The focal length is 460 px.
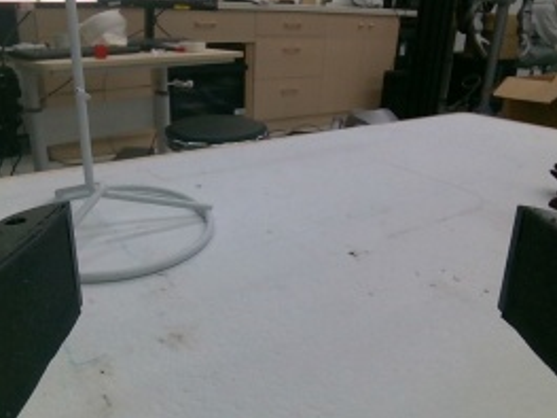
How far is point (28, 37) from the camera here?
178.5 cm

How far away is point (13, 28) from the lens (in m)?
1.520

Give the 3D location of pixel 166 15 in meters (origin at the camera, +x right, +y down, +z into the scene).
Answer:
(-0.621, -1.063, 2.468)

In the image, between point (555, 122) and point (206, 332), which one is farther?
point (555, 122)

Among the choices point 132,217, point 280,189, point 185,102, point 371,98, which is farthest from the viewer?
point 371,98

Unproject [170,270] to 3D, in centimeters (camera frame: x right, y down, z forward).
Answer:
(-6.2, 3.5, 26.0)

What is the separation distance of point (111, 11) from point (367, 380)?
72.20 inches

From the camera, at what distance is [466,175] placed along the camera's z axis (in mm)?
447

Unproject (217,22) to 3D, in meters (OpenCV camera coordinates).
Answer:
(-0.364, -1.094, 2.652)

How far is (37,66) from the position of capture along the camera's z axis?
127.0cm

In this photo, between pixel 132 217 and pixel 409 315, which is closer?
pixel 409 315

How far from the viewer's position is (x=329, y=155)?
1.598 feet

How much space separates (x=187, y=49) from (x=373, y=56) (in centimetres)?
207.9

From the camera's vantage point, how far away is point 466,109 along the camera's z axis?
3.599 m

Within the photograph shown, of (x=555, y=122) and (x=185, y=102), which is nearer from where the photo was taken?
(x=555, y=122)

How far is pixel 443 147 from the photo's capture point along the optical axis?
0.536 metres

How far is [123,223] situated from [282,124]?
2.940 meters

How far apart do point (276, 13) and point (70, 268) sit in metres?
3.020

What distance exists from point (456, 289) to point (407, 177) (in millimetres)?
188

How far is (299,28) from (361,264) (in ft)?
9.703

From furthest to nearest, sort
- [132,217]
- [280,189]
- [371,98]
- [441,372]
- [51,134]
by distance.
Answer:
[371,98] → [51,134] → [280,189] → [132,217] → [441,372]

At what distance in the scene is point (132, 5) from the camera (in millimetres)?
1777

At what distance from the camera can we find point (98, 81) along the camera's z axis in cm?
207.8
